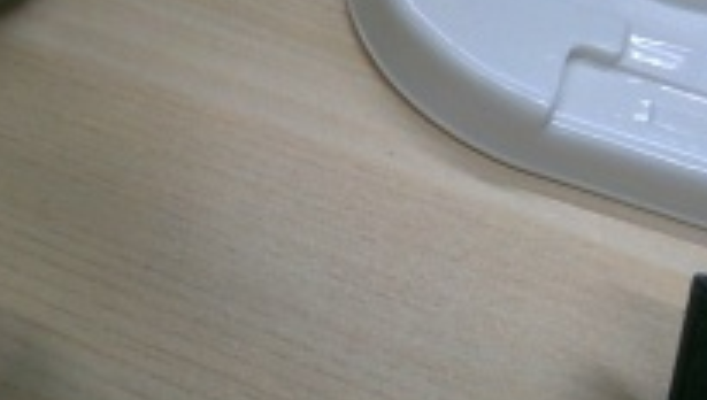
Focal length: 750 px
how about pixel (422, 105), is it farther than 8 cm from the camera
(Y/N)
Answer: Y
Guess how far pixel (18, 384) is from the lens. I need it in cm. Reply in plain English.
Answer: Along the camera's viewing axis, pixel (18, 384) is 9.4 cm out.
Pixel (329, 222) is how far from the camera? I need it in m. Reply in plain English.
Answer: Measured from the camera, pixel (329, 222) is 0.112 m away.
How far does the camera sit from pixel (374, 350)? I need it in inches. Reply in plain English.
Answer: From the lens, pixel (374, 350) is about 4.1 in away.
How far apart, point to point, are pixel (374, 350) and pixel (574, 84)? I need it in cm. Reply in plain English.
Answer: Measured in 3D, the distance from pixel (374, 350) to pixel (574, 84) is 4.9 cm.
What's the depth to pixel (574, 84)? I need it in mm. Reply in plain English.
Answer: In camera coordinates, pixel (574, 84) has a depth of 116 mm.
